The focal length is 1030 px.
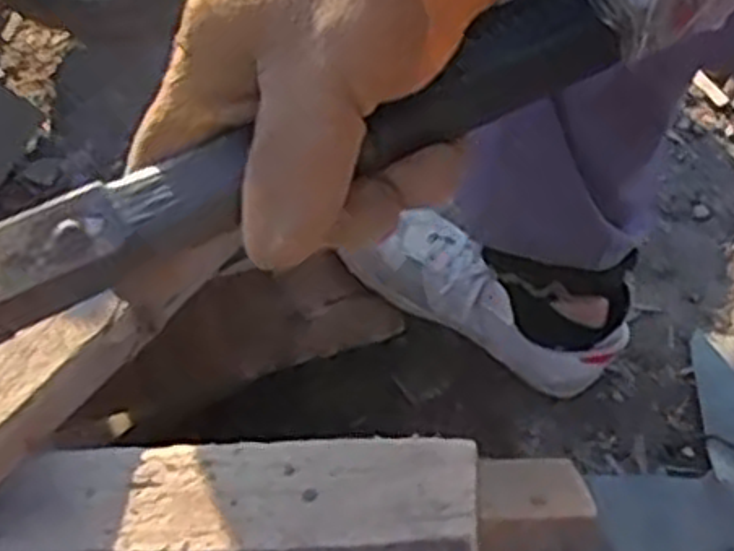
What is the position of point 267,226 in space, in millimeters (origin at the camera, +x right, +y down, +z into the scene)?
(-31, -15, 319)

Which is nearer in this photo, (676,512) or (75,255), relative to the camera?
(75,255)

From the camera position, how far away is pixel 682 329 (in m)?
0.910

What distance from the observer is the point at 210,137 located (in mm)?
334

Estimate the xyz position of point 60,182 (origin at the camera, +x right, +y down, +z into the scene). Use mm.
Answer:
(-346, -105, 1186)

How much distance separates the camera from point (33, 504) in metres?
0.554

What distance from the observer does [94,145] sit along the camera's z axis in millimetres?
1192

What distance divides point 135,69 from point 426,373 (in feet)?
1.947

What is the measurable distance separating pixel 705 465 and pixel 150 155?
2.063ft

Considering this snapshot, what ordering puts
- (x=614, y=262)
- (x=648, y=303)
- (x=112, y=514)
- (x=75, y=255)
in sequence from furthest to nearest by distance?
(x=648, y=303)
(x=614, y=262)
(x=112, y=514)
(x=75, y=255)

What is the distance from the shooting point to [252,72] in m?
0.325

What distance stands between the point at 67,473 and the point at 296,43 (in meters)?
0.337

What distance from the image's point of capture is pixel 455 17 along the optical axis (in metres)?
0.328

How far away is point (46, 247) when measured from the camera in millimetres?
321

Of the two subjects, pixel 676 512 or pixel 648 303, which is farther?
pixel 648 303

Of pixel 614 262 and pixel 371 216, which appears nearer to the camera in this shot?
pixel 371 216

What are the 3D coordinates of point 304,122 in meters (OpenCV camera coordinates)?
(-0.019, -0.046, 0.309)

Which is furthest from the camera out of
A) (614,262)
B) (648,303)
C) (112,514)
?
(648,303)

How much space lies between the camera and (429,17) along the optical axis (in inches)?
12.52

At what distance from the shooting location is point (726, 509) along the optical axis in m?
0.797

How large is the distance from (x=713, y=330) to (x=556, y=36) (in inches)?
24.58

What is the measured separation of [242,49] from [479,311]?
1.768ft

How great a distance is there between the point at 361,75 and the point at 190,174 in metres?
0.065
